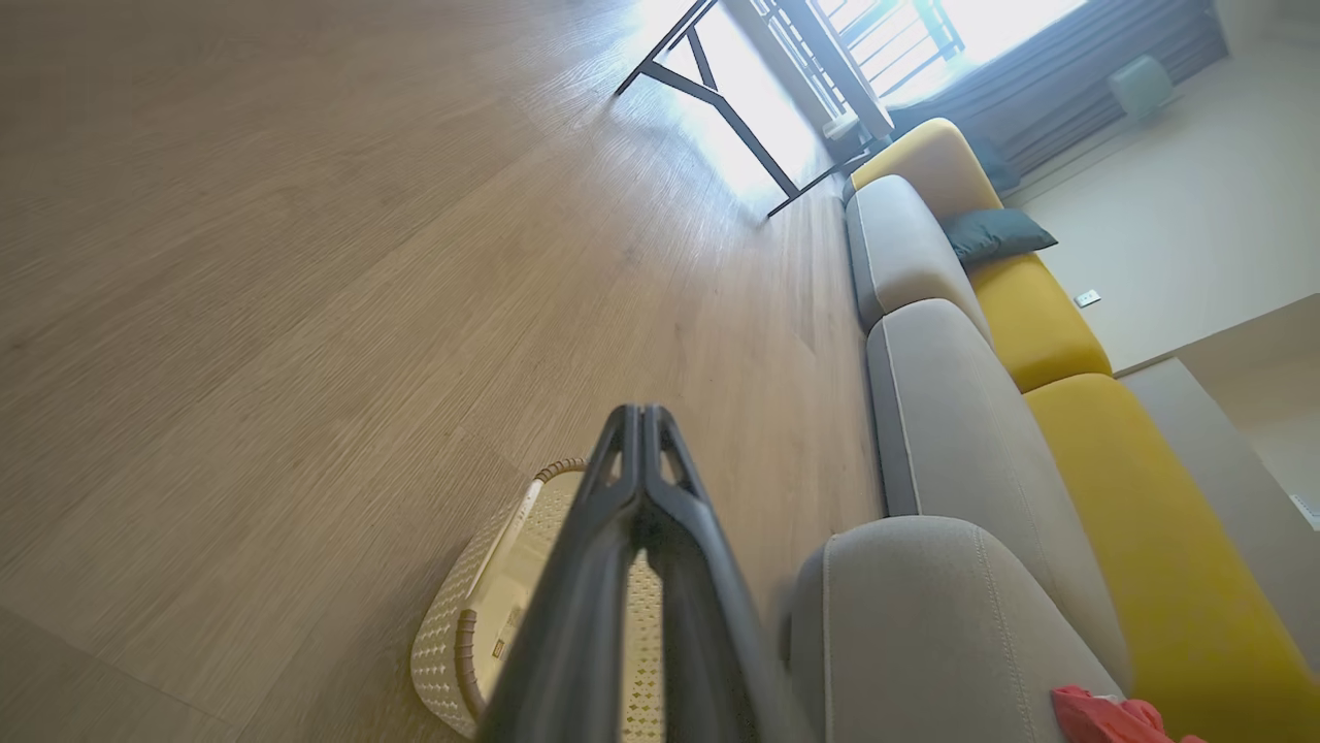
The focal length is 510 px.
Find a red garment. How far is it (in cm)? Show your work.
Pixel: (1101, 713)
Endpoints: (1056, 714), (1159, 714)
Size in pixels = 1159 - 1056 = 103 px
Actual size ≈ 10.2 cm
Distance = focal length * actual size / size in pixels = 510 * 10.2 / 103 = 50.5 cm
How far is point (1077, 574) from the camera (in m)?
0.963
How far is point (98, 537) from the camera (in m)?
0.333
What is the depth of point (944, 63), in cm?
305.5
